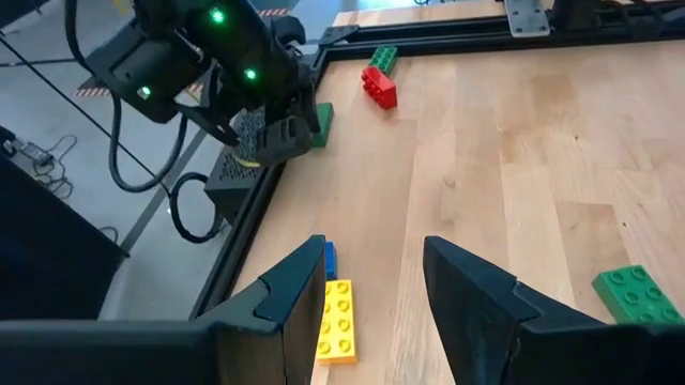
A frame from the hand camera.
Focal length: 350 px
What is the separation between the fingertips and the green block at [636, 301] in centimetres? Leave out the unit.
24.8
Horizontal and vertical move so the jaws point at the red block at [379, 86] in centimetres?
right by 3.4; up by 3.6
By how much, and which way, is the yellow block at [336, 352] off to the side of the gripper in centimetres?
left by 1.7
For alignment with the yellow block at [336, 352], how much vertical motion in the tool frame does the gripper need in centimetres?
down by 14.9
